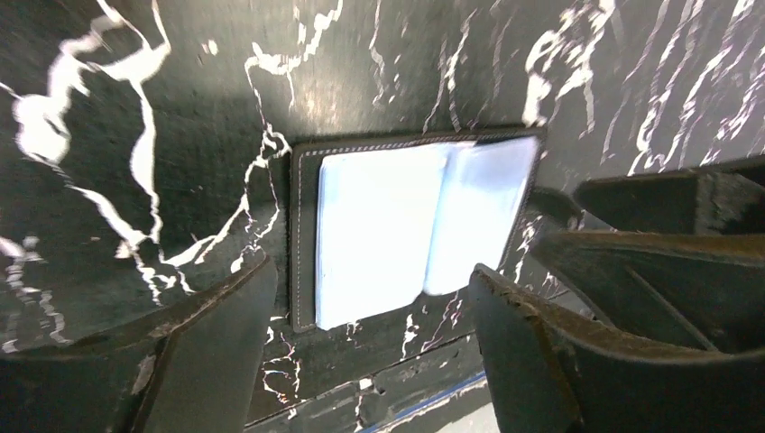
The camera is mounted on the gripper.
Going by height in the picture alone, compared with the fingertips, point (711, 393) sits lower.
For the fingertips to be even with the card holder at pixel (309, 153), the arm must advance 1.8 inches.
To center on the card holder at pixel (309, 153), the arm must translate left.
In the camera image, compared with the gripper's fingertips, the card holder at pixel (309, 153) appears higher.
